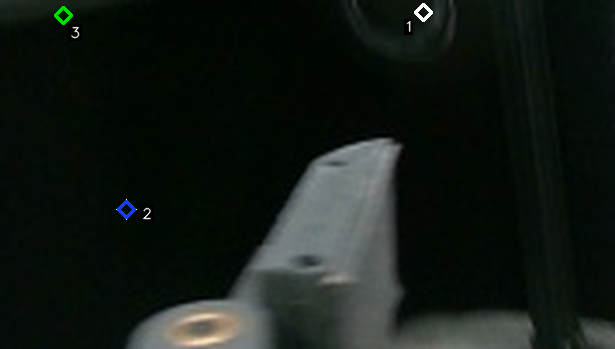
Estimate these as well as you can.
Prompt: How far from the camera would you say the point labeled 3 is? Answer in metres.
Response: 1.16 m

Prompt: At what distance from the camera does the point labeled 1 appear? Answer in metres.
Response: 1.45 m

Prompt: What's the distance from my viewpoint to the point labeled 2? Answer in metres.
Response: 1.25 m

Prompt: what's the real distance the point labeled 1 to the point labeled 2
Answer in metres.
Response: 0.65 m

